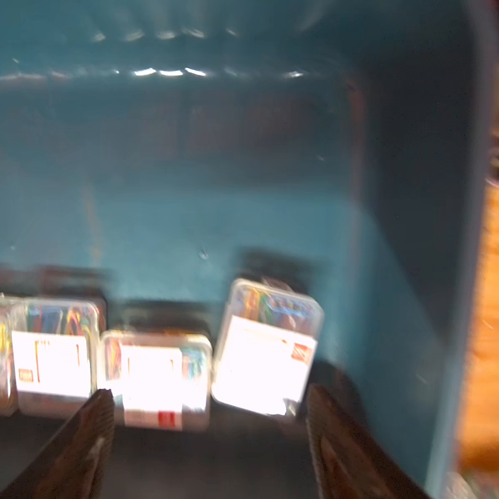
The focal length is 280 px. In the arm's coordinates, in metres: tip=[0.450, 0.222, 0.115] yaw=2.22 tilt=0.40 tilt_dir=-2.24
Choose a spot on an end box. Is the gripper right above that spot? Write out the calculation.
End box: pixel (266, 346)
Going straight down, the gripper lands at: (226, 326)
Error right in the picture ≈ 0.024 m
Error up in the picture ≈ -0.011 m
Picture right, in the arm's axes = (cos(yaw), sin(yaw)) = (cos(2.22), sin(2.22)) = (-0.605, 0.797)
Picture up, in the arm's axes = (-sin(yaw), cos(yaw)) = (-0.797, -0.605)
Move = error right × picture right + error up × picture up = 0.024 × (-0.605, 0.797) + (-0.011) × (-0.797, -0.605) = (-0.006, 0.026) m
Goal = tip + move = (0.450, 0.222) + (-0.006, 0.026) = (0.444, 0.248) m
Length of the move = √((-0.006)² + 0.026²) = 0.027 m
Lined up (within 0.02 m)? 0.027 ≥ 0.02, so no
